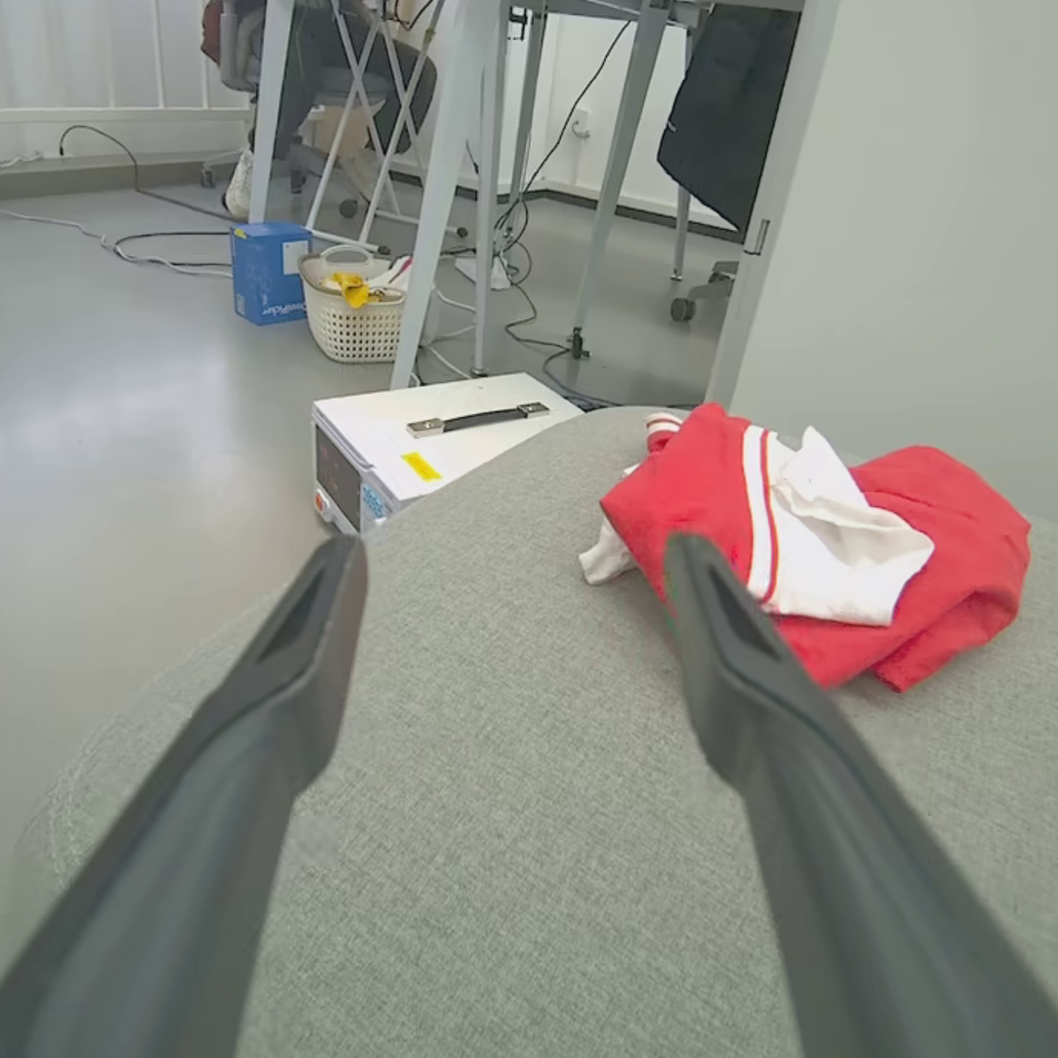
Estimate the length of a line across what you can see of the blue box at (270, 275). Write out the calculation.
True size ~ 18.7 cm
Edges: (270, 223), (270, 324)
Size in pixels = 324 - 223 = 101 px
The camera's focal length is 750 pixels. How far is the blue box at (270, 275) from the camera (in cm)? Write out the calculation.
Distance from the camera = focal length * true size / size in pixels = 750 * 18.7 / 101 = 138.9 cm
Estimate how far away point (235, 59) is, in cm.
191.7
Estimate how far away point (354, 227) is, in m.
2.15
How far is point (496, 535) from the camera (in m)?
0.37
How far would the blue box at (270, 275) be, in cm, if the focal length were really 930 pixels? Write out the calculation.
Distance from the camera = focal length * true size / size in pixels = 930 * 18.7 / 101 = 172.2 cm
